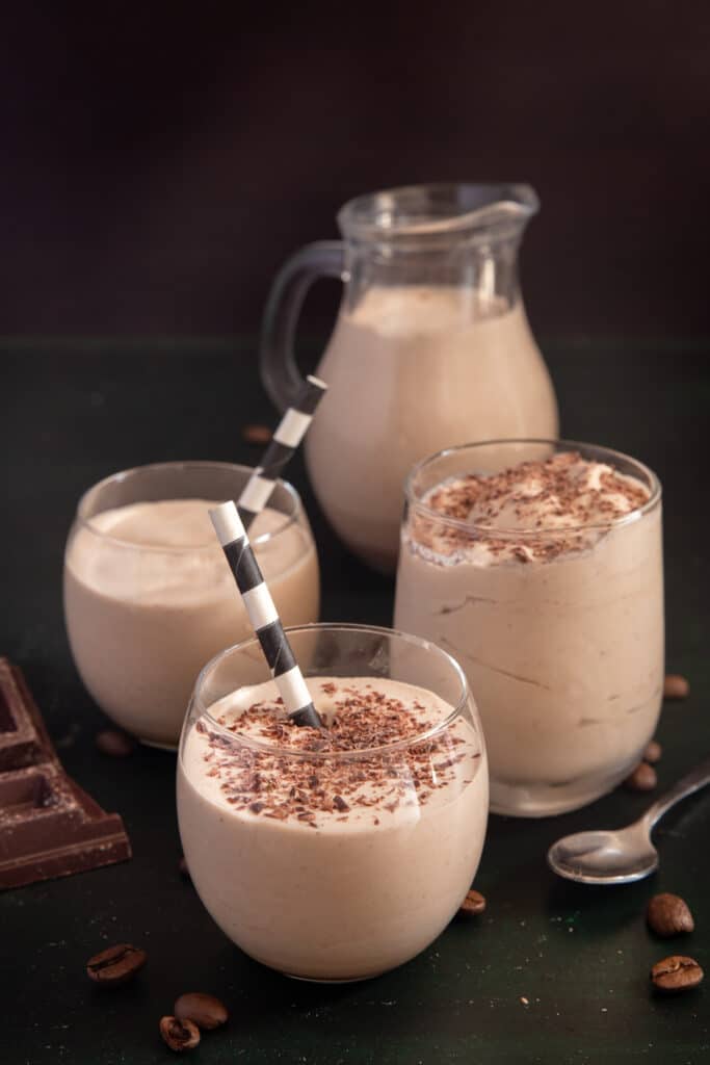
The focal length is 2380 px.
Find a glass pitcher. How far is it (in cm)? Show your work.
Pixel: (411, 347)
Endpoints: (347, 545), (465, 184)
Size in the image = sqrt((465 - 347)^2 + (545 - 184)^2) = 380 px
True size: about 11.8 cm
Depth = focal length * true size / size in the image = 2380 * 11.8 / 380 = 73.9 cm
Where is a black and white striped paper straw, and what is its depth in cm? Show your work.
Pixel: (263, 615)
Endpoints: (220, 503), (316, 727)
Size in the image = sqrt((316 - 220)^2 + (727 - 503)^2) = 244 px
True size: about 5.9 cm
Depth = focal length * true size / size in the image = 2380 * 5.9 / 244 = 57.5 cm
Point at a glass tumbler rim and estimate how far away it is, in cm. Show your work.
Pixel: (332, 755)
Endpoints: (189, 706), (469, 690)
Size in the image = sqrt((469 - 189)^2 + (706 - 690)^2) = 280 px
True size: about 6.4 cm
Depth = focal length * true size / size in the image = 2380 * 6.4 / 280 = 54.4 cm
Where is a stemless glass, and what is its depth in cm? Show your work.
Pixel: (542, 628)
Endpoints: (484, 443), (596, 795)
Size in the image = sqrt((596 - 484)^2 + (795 - 443)^2) = 369 px
True size: about 9.5 cm
Depth = focal length * true size / size in the image = 2380 * 9.5 / 369 = 61.3 cm
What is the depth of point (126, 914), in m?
0.597
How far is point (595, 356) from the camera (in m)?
0.970
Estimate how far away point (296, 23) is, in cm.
94.3
